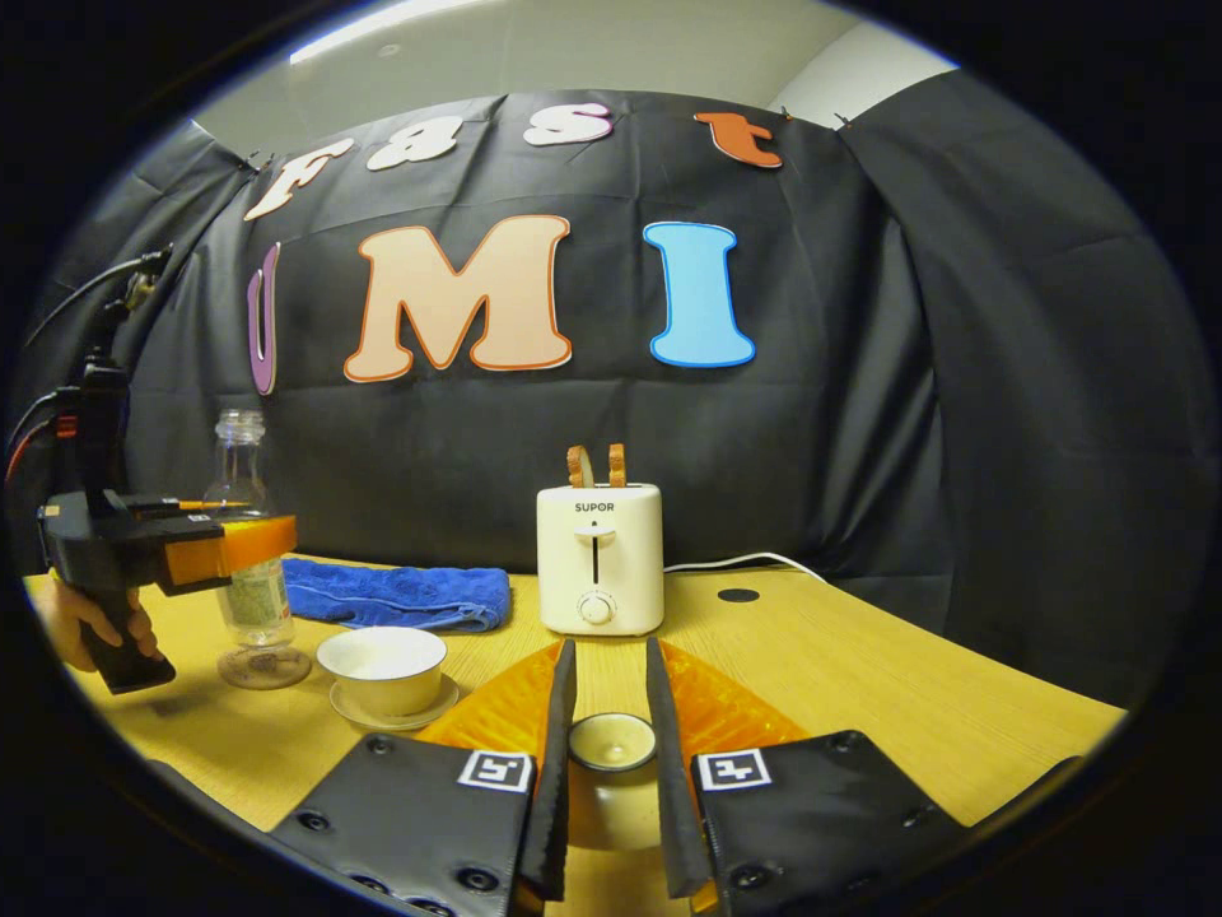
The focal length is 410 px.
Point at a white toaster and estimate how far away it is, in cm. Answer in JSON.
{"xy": [600, 558], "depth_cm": 38.7}
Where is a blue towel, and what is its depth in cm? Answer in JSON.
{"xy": [407, 596], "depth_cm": 42.4}
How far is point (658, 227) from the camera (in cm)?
60.8
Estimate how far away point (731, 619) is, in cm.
43.3
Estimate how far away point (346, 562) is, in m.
0.633
